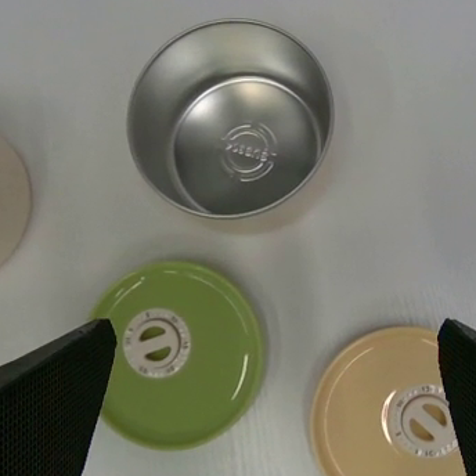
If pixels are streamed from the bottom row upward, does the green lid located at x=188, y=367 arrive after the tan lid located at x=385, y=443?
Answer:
yes
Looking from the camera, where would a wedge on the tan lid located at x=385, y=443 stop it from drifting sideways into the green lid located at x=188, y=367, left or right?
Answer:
left
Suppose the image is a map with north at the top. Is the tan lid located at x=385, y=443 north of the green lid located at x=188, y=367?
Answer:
no
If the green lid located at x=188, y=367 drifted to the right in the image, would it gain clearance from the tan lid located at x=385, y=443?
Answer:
no
